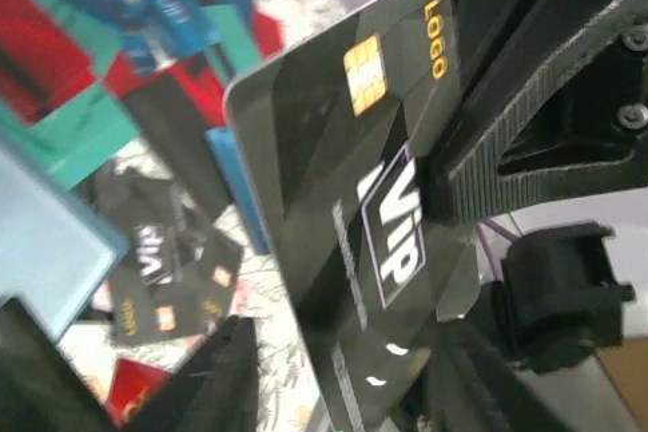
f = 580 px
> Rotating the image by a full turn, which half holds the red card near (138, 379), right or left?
left
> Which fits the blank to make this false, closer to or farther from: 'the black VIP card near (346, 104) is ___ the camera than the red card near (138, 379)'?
farther from
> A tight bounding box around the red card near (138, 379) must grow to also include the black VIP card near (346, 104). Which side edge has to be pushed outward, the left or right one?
right
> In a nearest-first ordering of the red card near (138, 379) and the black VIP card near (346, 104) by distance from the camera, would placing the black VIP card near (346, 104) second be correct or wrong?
wrong
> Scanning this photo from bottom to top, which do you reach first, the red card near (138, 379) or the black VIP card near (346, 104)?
the red card
